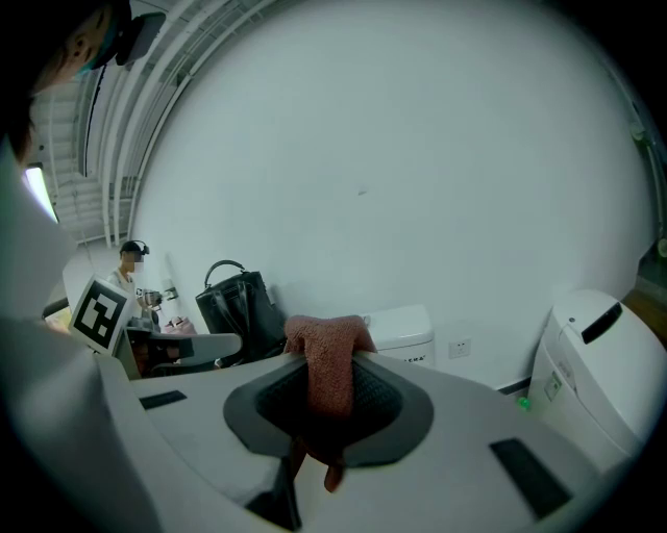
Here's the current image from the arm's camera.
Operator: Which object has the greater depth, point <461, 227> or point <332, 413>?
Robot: Point <461, 227>.
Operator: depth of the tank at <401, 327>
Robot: Close to 305 millimetres.
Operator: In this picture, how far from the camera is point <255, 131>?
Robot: It's 479 millimetres away.
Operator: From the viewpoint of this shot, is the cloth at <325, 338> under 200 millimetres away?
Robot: Yes
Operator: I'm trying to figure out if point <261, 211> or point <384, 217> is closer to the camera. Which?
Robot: Point <384, 217>, by the look of it.
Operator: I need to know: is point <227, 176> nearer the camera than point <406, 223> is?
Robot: No
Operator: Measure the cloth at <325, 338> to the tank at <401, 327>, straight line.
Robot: Best guess: 272 millimetres.
